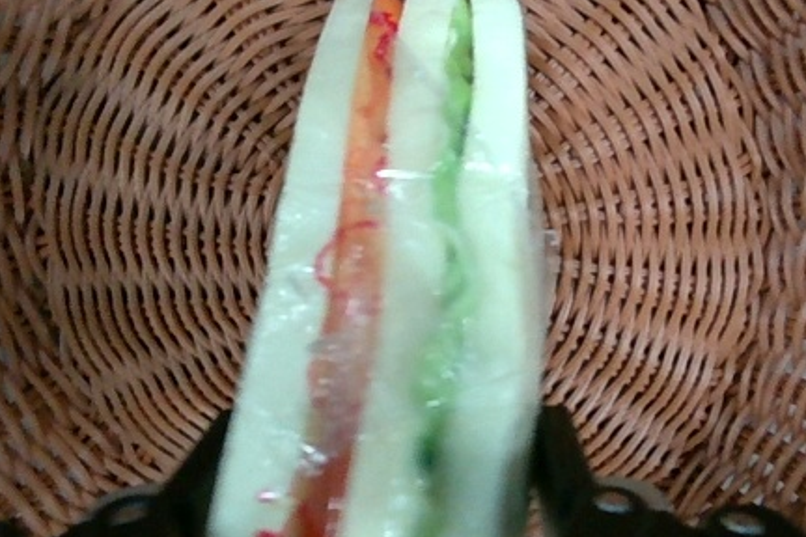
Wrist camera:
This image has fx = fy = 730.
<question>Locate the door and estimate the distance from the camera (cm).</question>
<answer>I can't answer that: there isn't a door in the photo.</answer>
<question>Locate the sandwich and estimate the distance from the camera (cm).</question>
<answer>(392, 366), 13.2 centimeters</answer>
